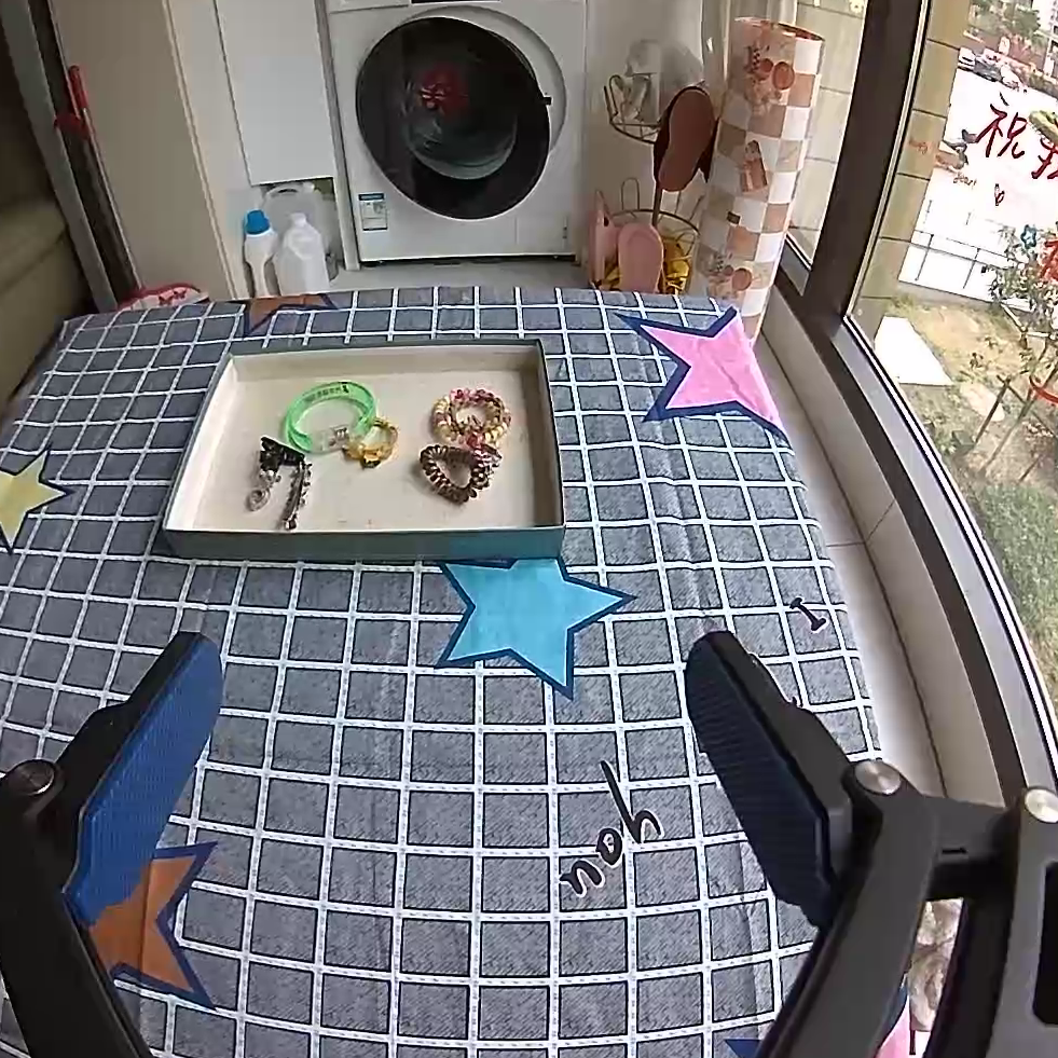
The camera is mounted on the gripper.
Camera directions only: what left/right, up/down and forward/back move takes the blue star located at column 531, row 612 to the tray located at column 404, row 524?
A) right: 9 centimetres, up: 5 centimetres, forward: 5 centimetres
B) left: 9 centimetres, down: 5 centimetres, forward: 5 centimetres
C) right: 9 centimetres, down: 5 centimetres, forward: 5 centimetres
D) left: 9 centimetres, up: 5 centimetres, forward: 5 centimetres
=> D
Would the tray located at column 404, row 524 be narrow enough for fingers opened to 50 centimetres?
A) Yes
B) No
=> A
